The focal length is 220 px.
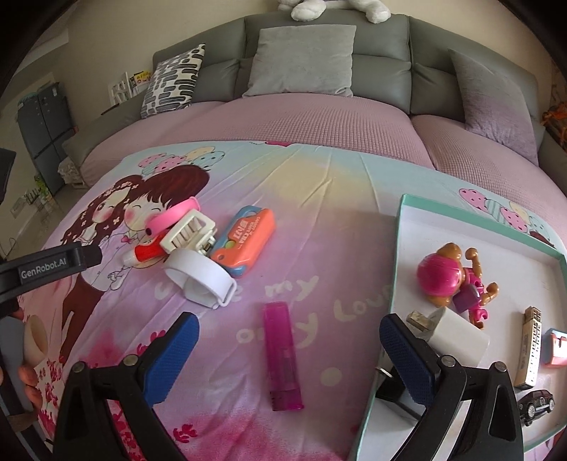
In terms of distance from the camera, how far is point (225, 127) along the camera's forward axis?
0.462 m

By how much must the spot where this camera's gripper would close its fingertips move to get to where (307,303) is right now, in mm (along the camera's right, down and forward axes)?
(14, 4, 34)

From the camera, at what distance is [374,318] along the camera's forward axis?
149 millimetres

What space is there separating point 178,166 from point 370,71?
2.559 ft

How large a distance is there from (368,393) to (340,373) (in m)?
0.025

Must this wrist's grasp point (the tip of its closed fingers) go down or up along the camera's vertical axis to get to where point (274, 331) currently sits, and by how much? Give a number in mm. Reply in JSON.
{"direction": "down", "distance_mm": 20}

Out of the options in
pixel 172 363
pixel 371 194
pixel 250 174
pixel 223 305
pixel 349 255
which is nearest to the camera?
pixel 172 363

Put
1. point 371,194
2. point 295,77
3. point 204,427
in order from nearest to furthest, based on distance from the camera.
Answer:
1. point 204,427
2. point 371,194
3. point 295,77

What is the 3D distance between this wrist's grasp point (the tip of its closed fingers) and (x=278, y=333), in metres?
0.027

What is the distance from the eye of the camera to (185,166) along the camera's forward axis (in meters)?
0.315

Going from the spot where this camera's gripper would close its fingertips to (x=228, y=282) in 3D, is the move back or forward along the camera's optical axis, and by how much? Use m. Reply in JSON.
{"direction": "forward", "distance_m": 0.031}

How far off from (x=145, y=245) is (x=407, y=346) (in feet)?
0.778

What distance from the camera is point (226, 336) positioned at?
0.152m

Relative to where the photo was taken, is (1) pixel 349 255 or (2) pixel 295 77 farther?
(2) pixel 295 77

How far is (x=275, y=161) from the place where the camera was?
29.4 centimetres

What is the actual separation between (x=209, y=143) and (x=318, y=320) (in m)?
0.399

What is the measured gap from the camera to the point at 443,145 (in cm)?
38.3

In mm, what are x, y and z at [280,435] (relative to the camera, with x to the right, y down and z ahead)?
(-4, 117, 102)

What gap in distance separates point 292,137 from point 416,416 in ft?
1.465

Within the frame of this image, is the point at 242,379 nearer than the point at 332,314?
Yes

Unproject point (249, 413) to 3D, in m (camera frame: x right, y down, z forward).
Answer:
(-0.025, 0.108, 0.113)

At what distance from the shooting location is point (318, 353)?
13.8 centimetres

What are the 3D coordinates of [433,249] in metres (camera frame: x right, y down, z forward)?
(0.140, -0.002, 0.176)

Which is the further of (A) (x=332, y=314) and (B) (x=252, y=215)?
(B) (x=252, y=215)

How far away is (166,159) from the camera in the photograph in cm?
35.5

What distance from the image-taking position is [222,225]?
22.1 cm

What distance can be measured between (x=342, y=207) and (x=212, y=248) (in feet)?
0.450
